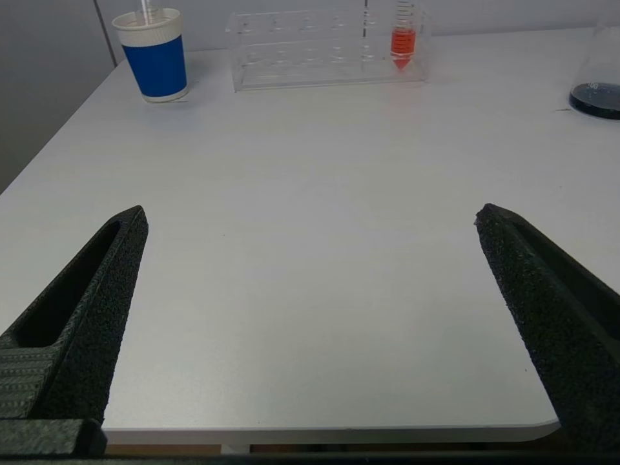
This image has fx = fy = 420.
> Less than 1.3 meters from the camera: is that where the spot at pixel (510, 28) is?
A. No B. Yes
B
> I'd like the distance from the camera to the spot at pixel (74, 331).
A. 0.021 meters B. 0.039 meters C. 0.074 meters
C
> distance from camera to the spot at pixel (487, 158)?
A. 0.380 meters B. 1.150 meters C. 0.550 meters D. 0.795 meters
A
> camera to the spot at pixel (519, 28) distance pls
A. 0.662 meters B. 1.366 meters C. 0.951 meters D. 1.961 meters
A
